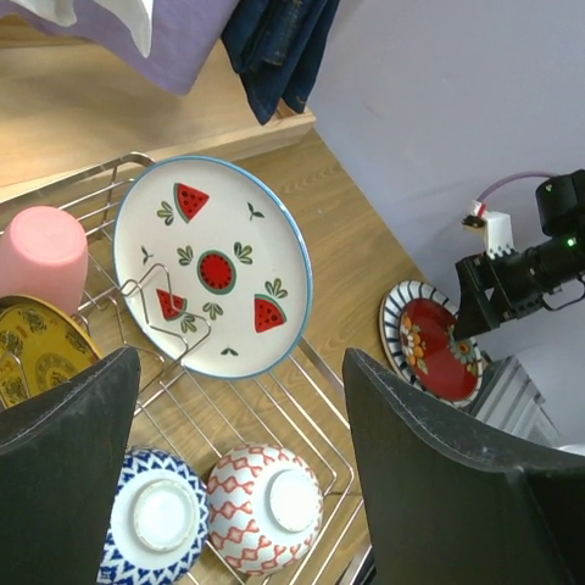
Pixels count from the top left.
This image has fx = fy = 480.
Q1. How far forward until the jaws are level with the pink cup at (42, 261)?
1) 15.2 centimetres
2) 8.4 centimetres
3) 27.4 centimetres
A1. 1) 15.2 centimetres

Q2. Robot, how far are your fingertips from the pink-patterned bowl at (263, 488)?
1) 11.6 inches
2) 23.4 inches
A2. 1) 11.6 inches

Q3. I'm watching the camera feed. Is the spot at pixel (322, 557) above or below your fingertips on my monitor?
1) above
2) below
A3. 2) below

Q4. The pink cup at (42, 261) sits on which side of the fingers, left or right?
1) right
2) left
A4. 2) left

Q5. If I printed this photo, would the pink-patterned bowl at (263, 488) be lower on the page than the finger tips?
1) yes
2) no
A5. 1) yes

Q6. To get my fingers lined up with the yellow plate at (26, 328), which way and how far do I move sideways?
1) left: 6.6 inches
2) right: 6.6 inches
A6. 1) left: 6.6 inches

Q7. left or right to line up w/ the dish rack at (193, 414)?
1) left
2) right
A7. 1) left

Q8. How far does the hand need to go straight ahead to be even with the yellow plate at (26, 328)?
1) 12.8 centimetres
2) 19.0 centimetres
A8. 1) 12.8 centimetres

